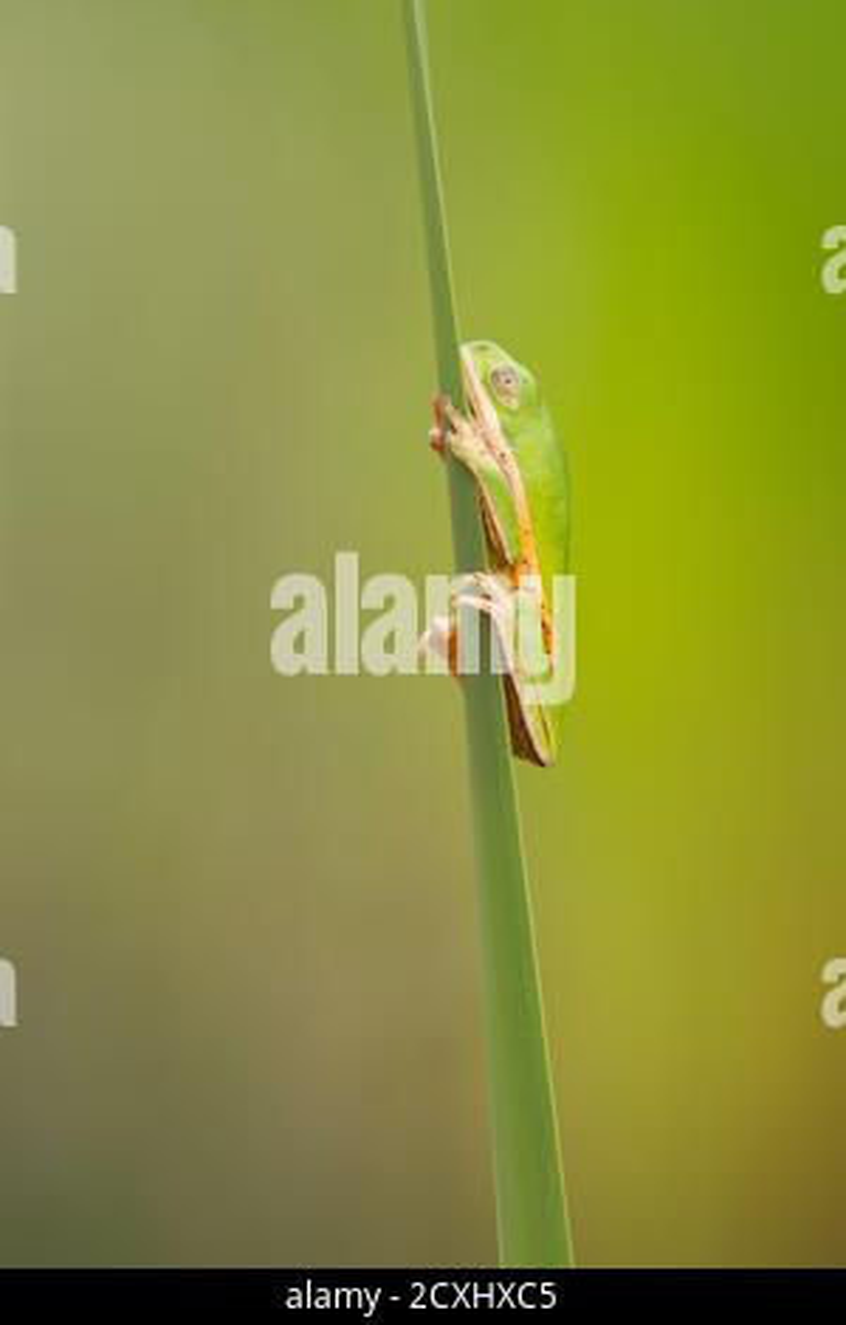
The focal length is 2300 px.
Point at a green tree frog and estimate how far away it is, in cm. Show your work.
Position in the image: (514, 539)
Edge pixels: (486, 342), (531, 759)
Span in the image = sqrt((531 - 486)^2 + (759 - 342)^2) = 419 px
Physical span ≈ 4.2 cm
Depth = focal length * physical span / span in the image = 2300 * 4.2 / 419 = 23.1 cm
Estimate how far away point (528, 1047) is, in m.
0.173
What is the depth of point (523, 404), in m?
0.240
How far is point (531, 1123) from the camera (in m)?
0.174
